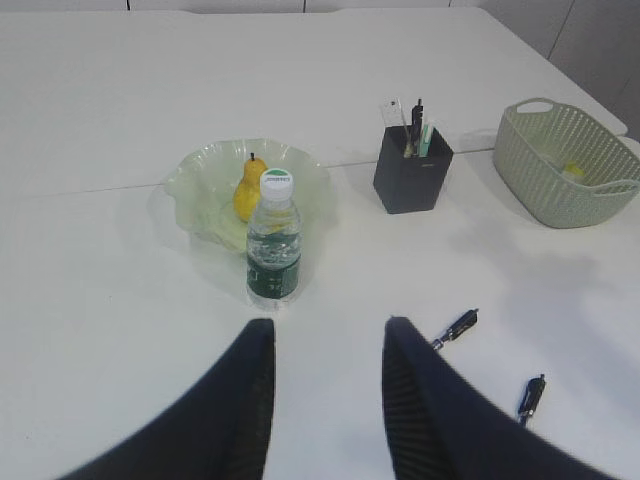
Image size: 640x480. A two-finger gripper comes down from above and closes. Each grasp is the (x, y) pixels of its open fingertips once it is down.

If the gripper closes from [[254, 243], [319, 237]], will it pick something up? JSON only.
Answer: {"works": false, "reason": "misses"}

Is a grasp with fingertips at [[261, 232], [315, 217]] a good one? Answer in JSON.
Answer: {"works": false, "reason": "misses"}

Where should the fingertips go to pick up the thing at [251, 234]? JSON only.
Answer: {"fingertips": [[245, 208], [306, 202]]}

